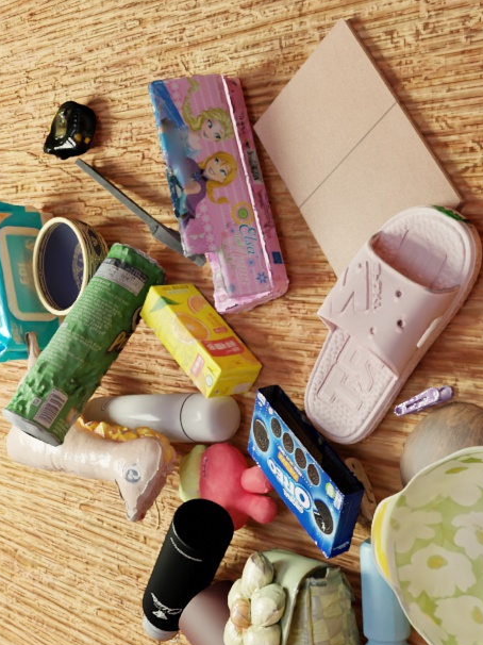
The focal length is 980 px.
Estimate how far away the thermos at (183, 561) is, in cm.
101.6
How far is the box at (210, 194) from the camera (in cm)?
94.5
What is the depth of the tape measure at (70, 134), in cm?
115.5
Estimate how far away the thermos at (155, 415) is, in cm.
105.7
